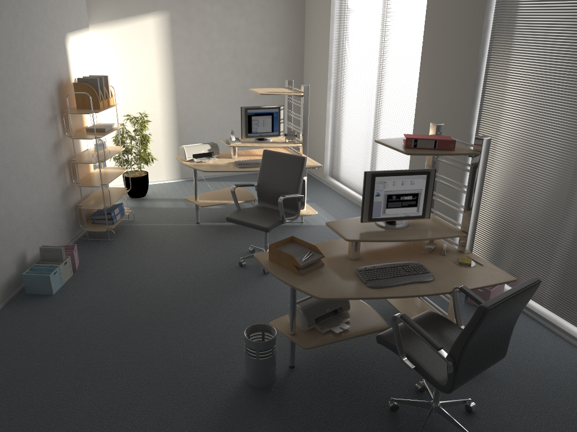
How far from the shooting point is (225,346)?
3.70 m

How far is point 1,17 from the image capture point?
403 centimetres

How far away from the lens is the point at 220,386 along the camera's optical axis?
331 cm

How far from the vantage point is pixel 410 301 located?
4073mm

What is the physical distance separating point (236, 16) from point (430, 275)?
201 inches

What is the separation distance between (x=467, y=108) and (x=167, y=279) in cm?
316

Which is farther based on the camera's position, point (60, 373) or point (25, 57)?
point (25, 57)

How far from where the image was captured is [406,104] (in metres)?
5.44

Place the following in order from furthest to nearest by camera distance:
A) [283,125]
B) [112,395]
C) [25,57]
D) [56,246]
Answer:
[283,125]
[56,246]
[25,57]
[112,395]

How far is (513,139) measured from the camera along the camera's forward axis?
417 cm

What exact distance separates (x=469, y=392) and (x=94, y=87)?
14.3 feet

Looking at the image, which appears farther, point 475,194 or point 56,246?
point 56,246

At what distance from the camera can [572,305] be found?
12.6 feet

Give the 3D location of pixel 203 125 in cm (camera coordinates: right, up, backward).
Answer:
(-124, 131, -724)

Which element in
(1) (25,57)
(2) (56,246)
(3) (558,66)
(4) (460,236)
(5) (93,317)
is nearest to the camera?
(4) (460,236)

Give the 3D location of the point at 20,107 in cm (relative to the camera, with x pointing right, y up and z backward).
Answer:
(-233, 95, -434)

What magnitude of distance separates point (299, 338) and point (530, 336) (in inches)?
74.4

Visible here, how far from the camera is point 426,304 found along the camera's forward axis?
404 centimetres

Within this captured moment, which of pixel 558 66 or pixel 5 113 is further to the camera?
pixel 5 113

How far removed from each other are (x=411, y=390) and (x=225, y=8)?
18.2ft

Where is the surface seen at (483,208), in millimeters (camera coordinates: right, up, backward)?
(1791, 70, -4584)

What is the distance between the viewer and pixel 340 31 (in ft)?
21.5

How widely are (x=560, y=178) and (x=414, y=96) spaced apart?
6.39 feet
